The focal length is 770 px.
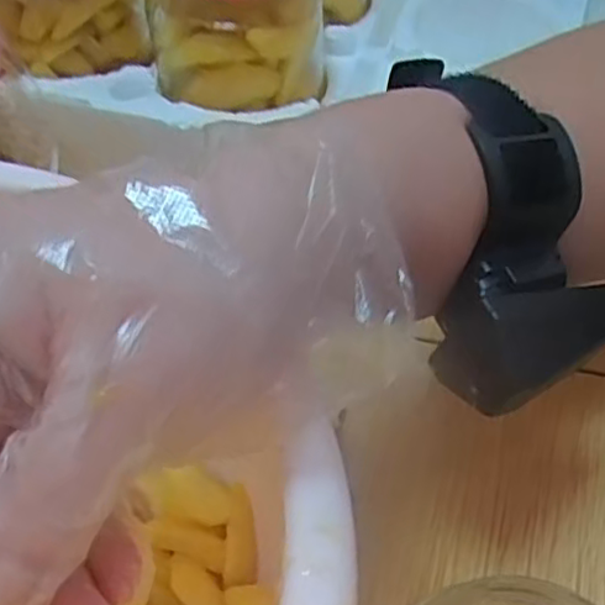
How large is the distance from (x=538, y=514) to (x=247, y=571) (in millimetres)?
132

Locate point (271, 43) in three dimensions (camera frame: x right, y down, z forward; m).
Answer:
(-0.012, -0.118, 0.381)

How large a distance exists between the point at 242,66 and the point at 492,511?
0.771ft

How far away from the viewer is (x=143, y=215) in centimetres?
16.9

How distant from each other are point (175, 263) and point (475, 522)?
0.21m

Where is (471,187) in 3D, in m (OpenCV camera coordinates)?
(0.050, -0.033, 0.227)

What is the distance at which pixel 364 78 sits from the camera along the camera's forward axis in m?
0.45

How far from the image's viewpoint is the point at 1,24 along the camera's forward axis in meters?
0.41

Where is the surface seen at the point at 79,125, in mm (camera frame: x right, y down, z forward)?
(-105, -83, 404)

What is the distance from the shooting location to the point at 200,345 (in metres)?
0.16

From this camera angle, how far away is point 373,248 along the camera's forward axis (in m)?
0.19

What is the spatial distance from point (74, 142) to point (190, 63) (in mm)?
72

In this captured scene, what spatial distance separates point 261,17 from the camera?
1.237 feet

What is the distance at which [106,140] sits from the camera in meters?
0.41

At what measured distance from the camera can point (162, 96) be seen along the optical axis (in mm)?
399

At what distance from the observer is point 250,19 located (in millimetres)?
378
